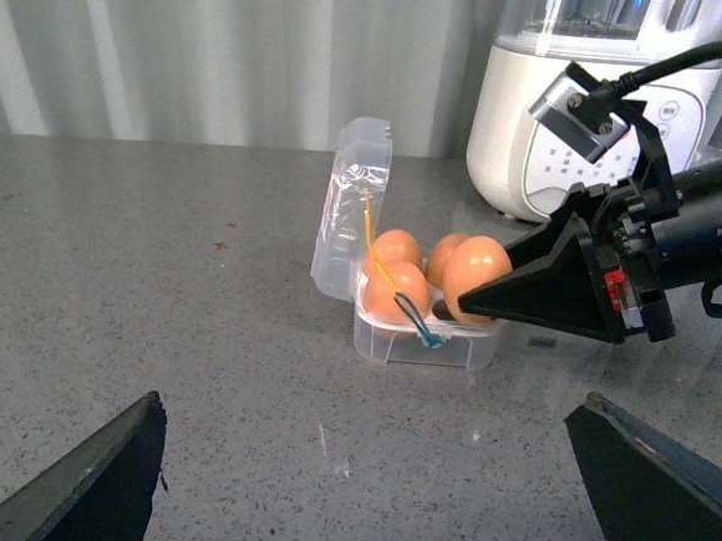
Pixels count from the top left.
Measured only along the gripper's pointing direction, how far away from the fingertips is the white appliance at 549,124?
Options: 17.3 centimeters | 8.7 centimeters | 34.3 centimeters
17.3 centimeters

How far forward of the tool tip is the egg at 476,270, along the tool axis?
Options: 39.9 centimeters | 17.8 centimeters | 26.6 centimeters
17.8 centimeters

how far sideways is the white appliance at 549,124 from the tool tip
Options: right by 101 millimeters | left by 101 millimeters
right by 101 millimeters

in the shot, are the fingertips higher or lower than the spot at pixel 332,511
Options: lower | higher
higher

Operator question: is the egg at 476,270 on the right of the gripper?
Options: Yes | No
Yes

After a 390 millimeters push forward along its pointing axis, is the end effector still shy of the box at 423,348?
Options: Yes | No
No

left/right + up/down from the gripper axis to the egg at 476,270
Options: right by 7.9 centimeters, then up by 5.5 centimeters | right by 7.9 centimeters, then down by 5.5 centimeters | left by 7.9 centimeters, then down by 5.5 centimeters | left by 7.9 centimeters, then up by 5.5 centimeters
right by 7.9 centimeters, then down by 5.5 centimeters

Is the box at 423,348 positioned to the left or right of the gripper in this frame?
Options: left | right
right

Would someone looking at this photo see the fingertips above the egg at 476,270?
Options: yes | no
no

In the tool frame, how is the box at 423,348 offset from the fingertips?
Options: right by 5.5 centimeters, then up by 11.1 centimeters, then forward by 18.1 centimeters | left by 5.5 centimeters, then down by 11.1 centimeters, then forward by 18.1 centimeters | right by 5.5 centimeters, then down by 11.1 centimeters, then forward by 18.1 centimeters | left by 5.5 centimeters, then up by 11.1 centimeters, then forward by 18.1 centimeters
right by 5.5 centimeters, then down by 11.1 centimeters, then forward by 18.1 centimeters

